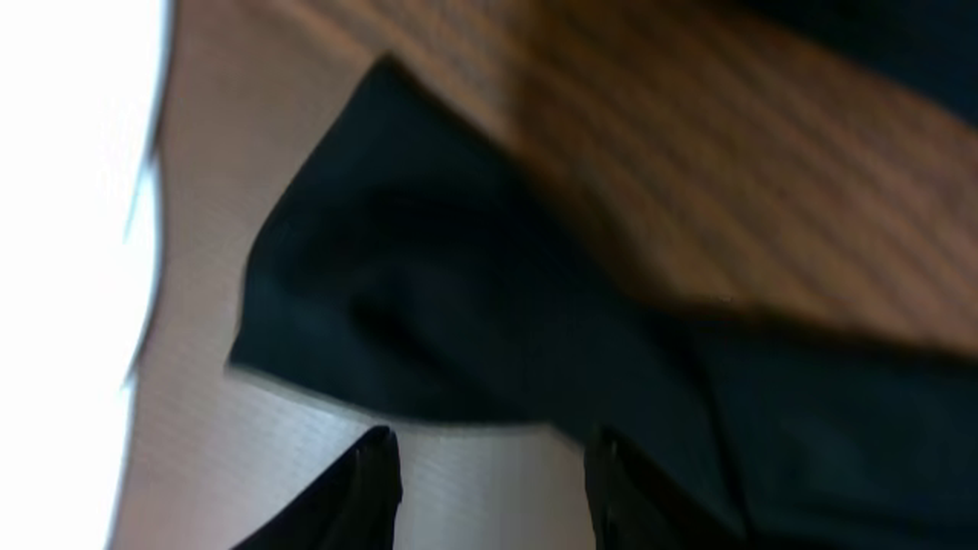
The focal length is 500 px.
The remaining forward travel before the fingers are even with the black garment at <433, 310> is 8.4 centimeters.
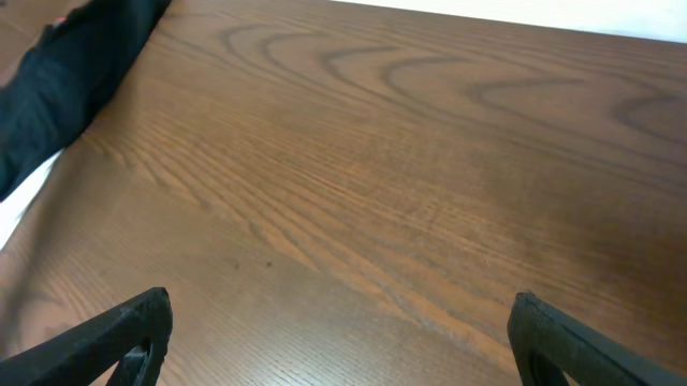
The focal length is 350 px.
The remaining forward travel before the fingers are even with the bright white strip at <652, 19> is 29.9 centimeters.
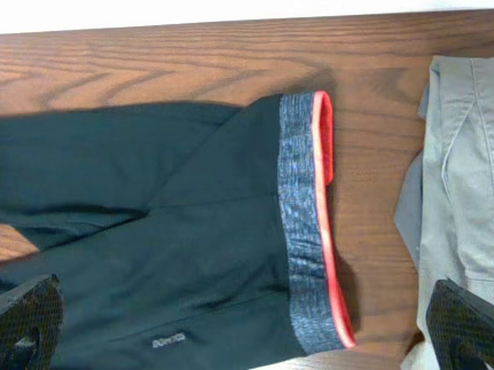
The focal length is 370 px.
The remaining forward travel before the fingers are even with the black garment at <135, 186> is 31.9 centimeters.
